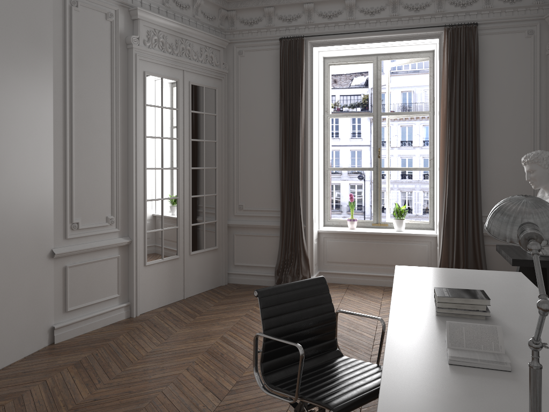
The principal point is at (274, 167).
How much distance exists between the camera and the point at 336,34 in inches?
225

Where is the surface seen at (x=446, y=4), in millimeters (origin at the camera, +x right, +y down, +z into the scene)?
(1980, -1877, 5445)

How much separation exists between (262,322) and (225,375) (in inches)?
56.4

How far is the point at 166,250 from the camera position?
5.22 metres

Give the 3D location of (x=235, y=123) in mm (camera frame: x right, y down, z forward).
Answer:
(-513, -578, 6171)

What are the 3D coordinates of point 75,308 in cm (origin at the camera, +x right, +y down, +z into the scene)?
(-180, 127, 429)

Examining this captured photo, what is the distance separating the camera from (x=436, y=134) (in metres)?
5.84

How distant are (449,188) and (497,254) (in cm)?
91

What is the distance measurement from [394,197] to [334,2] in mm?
4482

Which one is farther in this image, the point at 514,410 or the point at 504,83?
the point at 504,83

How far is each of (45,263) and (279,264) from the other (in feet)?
9.06

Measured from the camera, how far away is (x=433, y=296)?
9.36ft

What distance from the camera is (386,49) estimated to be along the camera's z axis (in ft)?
19.9

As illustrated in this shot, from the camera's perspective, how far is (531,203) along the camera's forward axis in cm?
142

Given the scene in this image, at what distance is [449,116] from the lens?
5.33 m

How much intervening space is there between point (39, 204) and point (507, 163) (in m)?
4.78

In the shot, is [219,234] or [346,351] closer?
[346,351]

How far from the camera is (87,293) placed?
14.4 feet

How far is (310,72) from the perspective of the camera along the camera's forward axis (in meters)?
5.89

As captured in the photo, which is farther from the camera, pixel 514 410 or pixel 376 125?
pixel 376 125

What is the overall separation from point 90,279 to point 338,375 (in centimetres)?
297

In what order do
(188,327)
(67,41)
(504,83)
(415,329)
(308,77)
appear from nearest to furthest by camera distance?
(415,329) < (67,41) < (188,327) < (504,83) < (308,77)

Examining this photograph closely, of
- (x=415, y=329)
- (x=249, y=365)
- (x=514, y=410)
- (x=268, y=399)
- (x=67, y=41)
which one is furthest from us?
(x=67, y=41)
